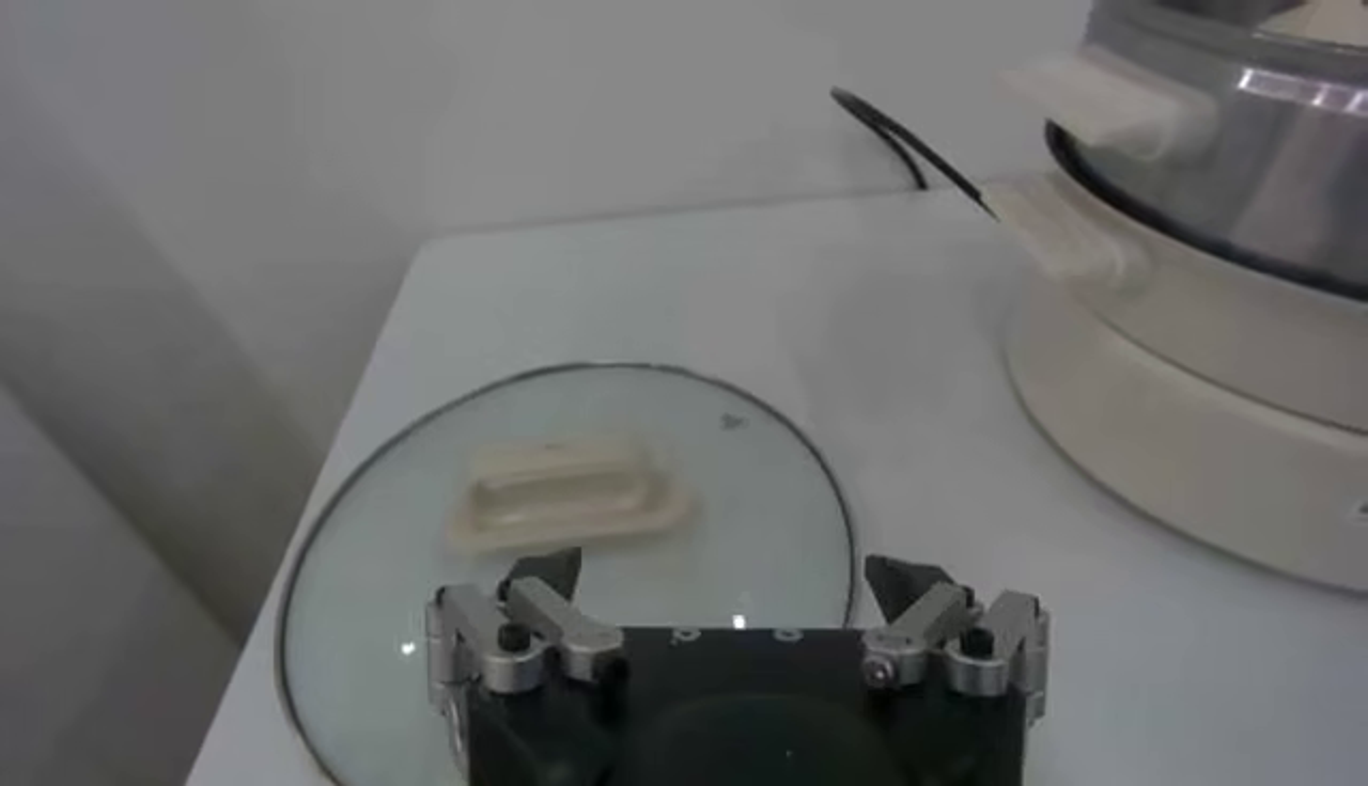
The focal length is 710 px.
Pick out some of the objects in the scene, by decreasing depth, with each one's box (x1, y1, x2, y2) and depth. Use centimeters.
black power cord: [831, 88, 996, 218], 60.1 cm
glass pot lid: [276, 363, 855, 786], 35.1 cm

